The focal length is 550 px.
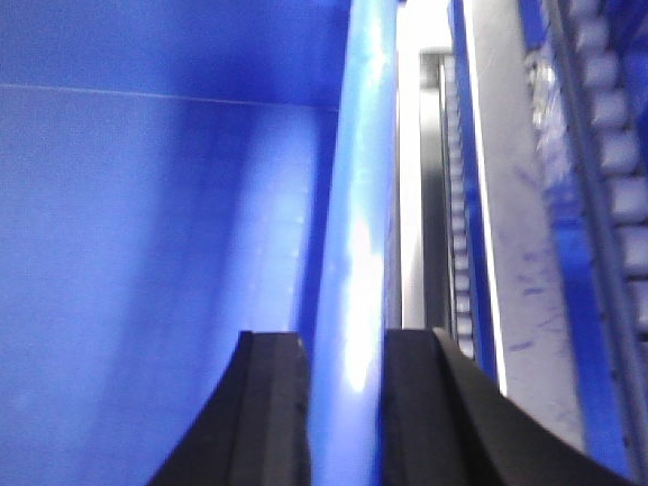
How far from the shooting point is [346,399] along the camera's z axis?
0.374 ft

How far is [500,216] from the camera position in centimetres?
31.3

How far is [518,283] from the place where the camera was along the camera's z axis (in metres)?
0.29

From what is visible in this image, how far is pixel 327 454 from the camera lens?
0.11m

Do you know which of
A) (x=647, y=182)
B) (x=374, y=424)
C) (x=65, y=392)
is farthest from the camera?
(x=647, y=182)

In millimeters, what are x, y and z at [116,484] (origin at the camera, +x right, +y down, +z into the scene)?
(-96, 112, 268)

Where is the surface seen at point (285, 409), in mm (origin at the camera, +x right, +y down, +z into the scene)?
(-6, 27, 91)

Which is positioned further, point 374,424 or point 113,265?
point 113,265

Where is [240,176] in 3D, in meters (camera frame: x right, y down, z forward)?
(-0.050, -0.040, 0.332)

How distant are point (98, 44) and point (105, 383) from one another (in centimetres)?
18.4

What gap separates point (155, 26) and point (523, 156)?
0.734ft

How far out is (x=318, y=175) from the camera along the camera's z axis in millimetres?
344

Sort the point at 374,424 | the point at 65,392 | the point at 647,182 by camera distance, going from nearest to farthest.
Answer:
the point at 374,424 < the point at 65,392 < the point at 647,182

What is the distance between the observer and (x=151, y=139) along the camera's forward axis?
0.34 m

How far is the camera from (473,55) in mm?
369

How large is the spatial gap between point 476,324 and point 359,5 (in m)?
0.19

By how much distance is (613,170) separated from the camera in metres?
0.37

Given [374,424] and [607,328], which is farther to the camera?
[607,328]

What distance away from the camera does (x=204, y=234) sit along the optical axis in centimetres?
31.4

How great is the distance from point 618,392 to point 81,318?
0.982 feet

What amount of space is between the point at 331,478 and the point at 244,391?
0.109ft

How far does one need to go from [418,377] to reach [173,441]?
21.0 cm

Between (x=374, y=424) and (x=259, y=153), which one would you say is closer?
(x=374, y=424)
